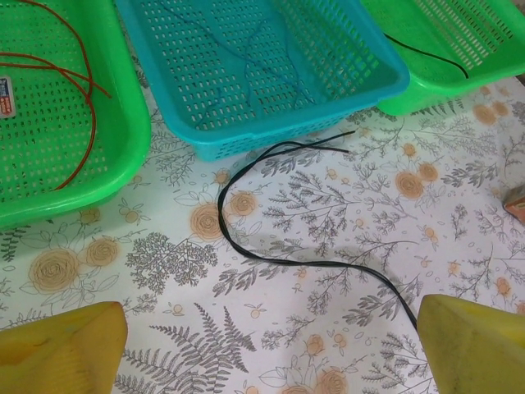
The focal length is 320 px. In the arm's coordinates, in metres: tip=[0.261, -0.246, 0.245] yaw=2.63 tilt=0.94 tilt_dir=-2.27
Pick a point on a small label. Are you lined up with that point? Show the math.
Small label: at (8, 111)
Going straight down, the gripper lands at: (212, 344)
Offset right in the image ≈ -0.227 m
Offset up in the image ≈ 0.222 m
Image right, in the arm's axes = (cos(yaw), sin(yaw)) = (cos(2.63), sin(2.63)) = (-0.872, 0.490)
Image up, in the arm's axes = (-sin(yaw), cos(yaw)) = (-0.490, -0.872)
Move = offset right × image right + offset up × image up = -0.227 × (-0.872, 0.490) + 0.222 × (-0.490, -0.872) = (0.089, -0.305) m
New position = tip + move = (0.261, -0.246) + (0.089, -0.305) = (0.350, -0.551) m
Distance to move = √(0.089² + (-0.305)²) = 0.318 m
Lined up (within 0.02 m)? 0.318 ≥ 0.02, so no
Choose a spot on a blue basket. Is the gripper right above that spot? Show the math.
Blue basket: at (247, 74)
Going straight down, the gripper lands at: (212, 344)
Offset right in the image ≈ 0.025 m
Offset up in the image ≈ 0.328 m
Image right, in the arm's axes = (cos(yaw), sin(yaw)) = (cos(2.63), sin(2.63)) = (-0.872, 0.490)
Image up, in the arm's axes = (-sin(yaw), cos(yaw)) = (-0.490, -0.872)
Move = offset right × image right + offset up × image up = 0.025 × (-0.872, 0.490) + 0.328 × (-0.490, -0.872) = (-0.183, -0.274) m
New position = tip + move = (0.261, -0.246) + (-0.183, -0.274) = (0.078, -0.520) m
Distance to move = √((-0.183)² + (-0.274)²) = 0.329 m
Lined up (within 0.02 m)? 0.329 ≥ 0.02, so no
